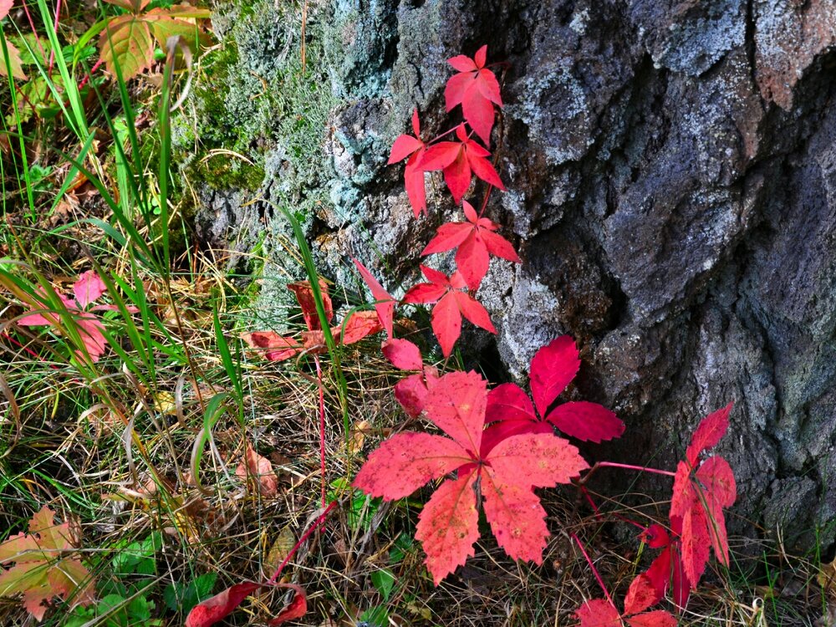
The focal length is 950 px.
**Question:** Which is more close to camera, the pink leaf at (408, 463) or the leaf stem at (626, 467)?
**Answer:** The pink leaf

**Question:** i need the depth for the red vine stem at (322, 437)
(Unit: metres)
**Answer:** 0.594 metres

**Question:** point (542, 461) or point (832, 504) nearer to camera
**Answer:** Point (542, 461)

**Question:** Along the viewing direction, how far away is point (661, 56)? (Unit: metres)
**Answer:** 0.547 metres

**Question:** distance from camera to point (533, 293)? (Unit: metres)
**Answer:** 0.621 metres

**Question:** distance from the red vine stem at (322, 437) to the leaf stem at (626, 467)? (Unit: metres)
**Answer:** 0.199 metres

